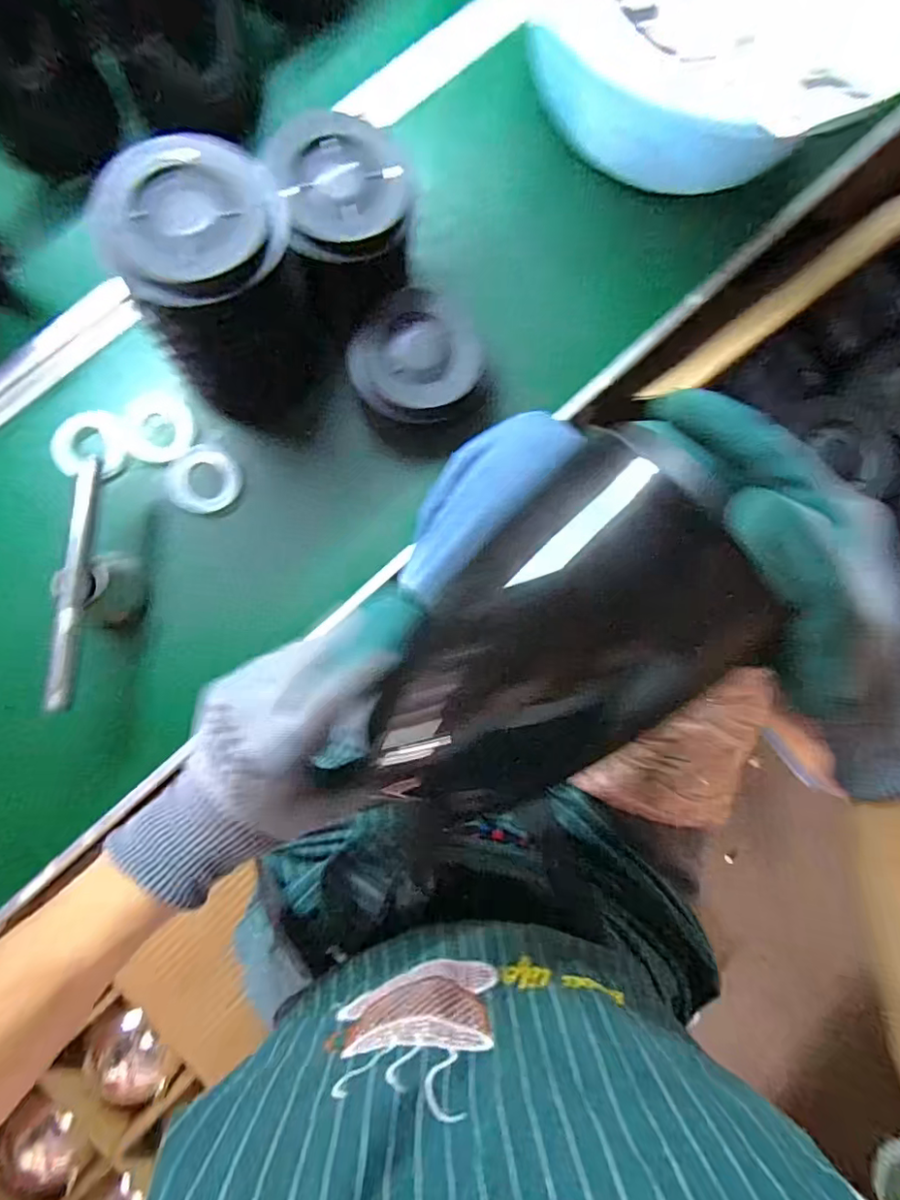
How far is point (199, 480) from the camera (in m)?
0.504
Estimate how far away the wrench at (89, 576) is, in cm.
46.4
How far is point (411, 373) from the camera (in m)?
0.483
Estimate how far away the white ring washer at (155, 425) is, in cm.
50.8
